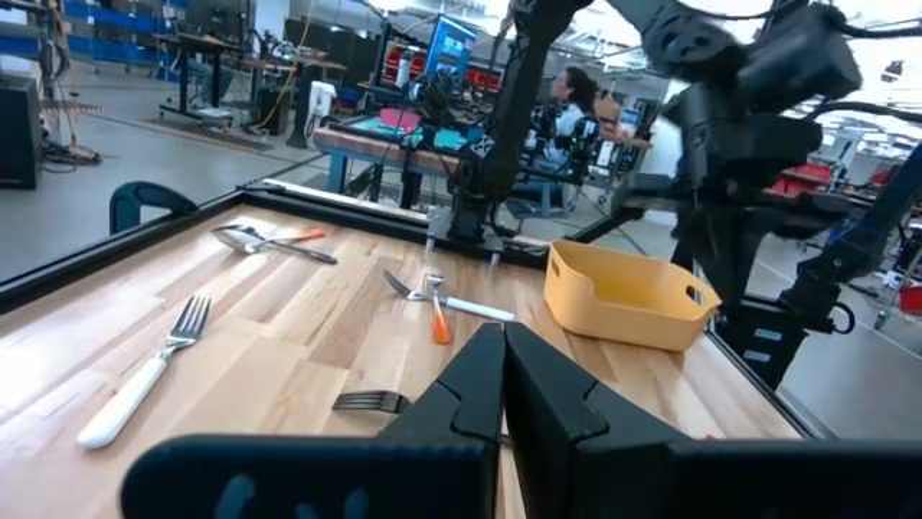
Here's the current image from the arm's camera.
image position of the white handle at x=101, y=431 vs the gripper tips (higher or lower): lower
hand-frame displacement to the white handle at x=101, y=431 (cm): left by 23.4, down by 13.9 and forward by 13.4
